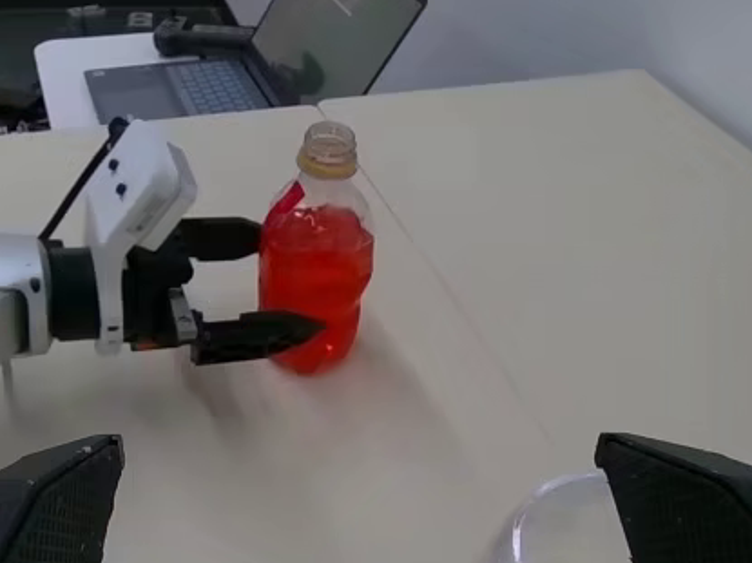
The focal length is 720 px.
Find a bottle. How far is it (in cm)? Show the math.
Location: (316, 234)
Edge pixels: (261, 248), (372, 248)
Span in pixels = 372 − 261 = 111 px
Real span ≈ 6.0 cm
Depth = focal length × real span / span in pixels = 720 × 6.0 / 111 = 38.9 cm
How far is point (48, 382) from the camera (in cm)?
42.6
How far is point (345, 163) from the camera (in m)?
0.357
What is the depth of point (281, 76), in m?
0.923
